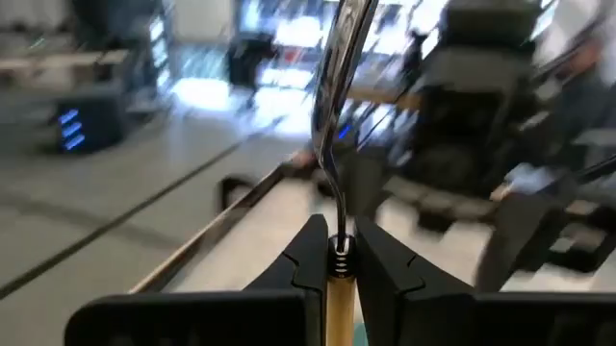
Can the camera see the metal neck starts right now? (yes/no)
Yes

Out of the point at (371,230) and the point at (24,214), which is closer in?
The point at (371,230)

What's the distance from my viewpoint to the point at (286,88)? Answer in cm.
447 centimetres

